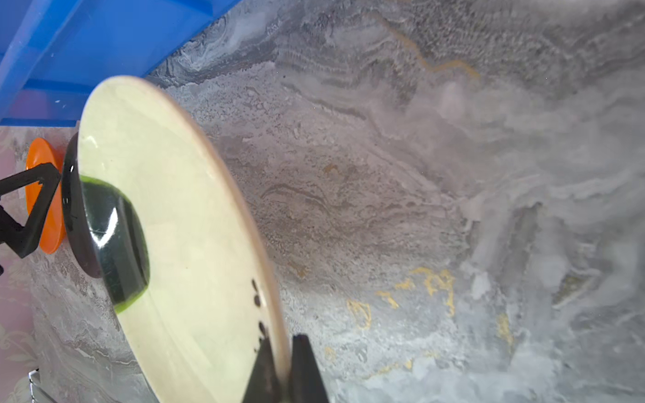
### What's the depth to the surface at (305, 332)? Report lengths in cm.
20 cm

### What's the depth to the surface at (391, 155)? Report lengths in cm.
16 cm

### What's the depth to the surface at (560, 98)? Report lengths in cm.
13 cm

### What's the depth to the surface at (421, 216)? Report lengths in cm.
16 cm

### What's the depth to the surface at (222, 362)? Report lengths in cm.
13 cm

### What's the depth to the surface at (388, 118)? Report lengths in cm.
16 cm

